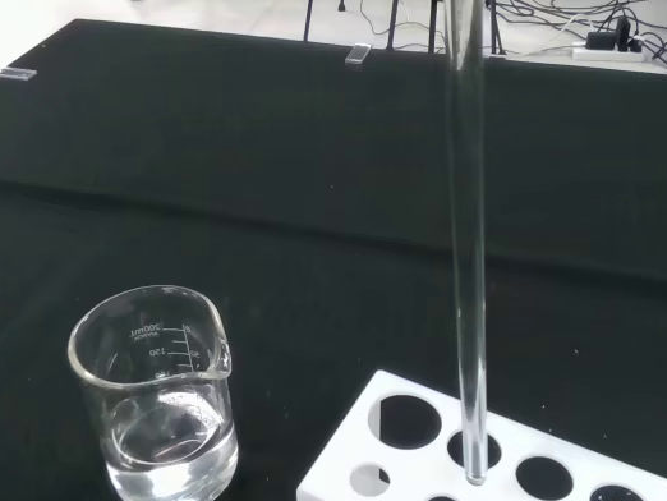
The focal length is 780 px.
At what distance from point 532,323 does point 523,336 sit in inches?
0.52

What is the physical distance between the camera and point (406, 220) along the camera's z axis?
59.2 centimetres

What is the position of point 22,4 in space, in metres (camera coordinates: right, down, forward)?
(-1.166, -0.926, 2.963)

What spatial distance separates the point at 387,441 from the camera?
1.162 ft

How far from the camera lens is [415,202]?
61.0 centimetres

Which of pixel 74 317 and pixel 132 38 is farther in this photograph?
pixel 132 38

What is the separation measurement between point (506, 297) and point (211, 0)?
2697 mm

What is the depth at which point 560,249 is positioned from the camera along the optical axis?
55.9 centimetres

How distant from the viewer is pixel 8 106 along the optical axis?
29.58 inches

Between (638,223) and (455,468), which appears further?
(638,223)

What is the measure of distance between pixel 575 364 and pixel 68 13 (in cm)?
282.1

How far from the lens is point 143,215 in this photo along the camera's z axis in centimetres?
60.4

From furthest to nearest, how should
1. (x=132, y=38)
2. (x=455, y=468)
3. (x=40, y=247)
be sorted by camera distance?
1. (x=132, y=38)
2. (x=40, y=247)
3. (x=455, y=468)

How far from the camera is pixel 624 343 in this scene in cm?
48.5

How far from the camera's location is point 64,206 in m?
0.616

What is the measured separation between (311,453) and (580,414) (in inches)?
6.04

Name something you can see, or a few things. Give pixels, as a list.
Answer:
- glass rod (465, 208)

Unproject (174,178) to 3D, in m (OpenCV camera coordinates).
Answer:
(-0.131, -0.060, 0.644)
